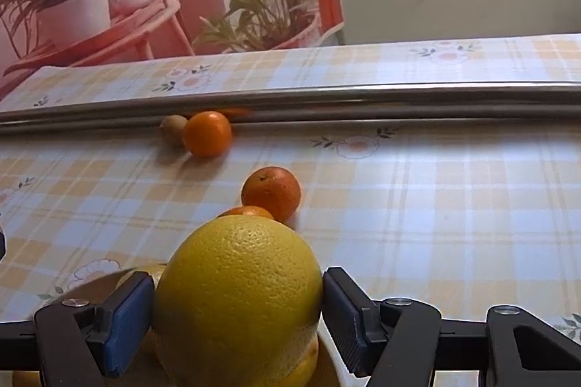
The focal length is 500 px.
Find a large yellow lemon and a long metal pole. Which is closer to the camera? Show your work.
Large yellow lemon: pixel (240, 294), depth: about 11.4 cm
Long metal pole: pixel (519, 100), depth: about 31.8 cm
Comparison: 11.4 < 31.8
Closer to the camera: large yellow lemon
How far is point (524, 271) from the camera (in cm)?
23.1
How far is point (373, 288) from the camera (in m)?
0.255
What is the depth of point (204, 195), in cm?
36.0
